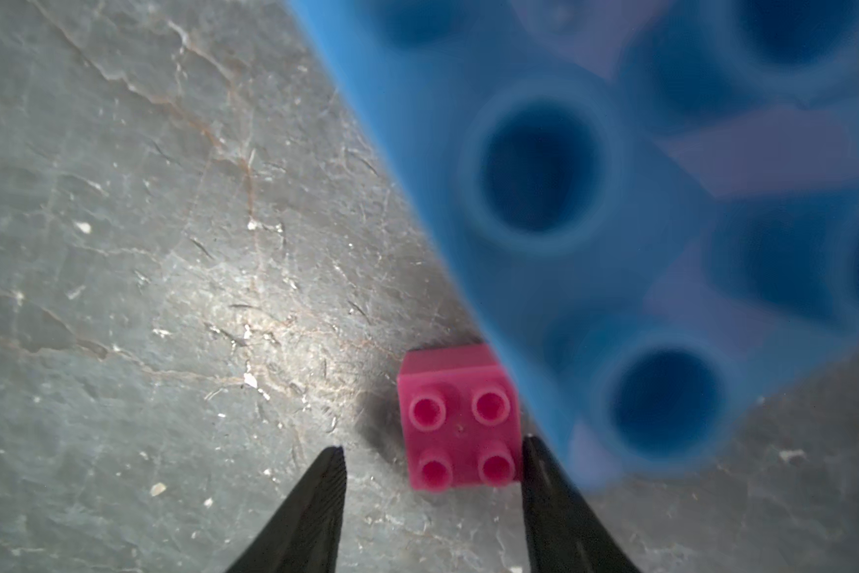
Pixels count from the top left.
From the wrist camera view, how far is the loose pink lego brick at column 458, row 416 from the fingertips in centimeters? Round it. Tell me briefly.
My estimate: 2 centimeters.

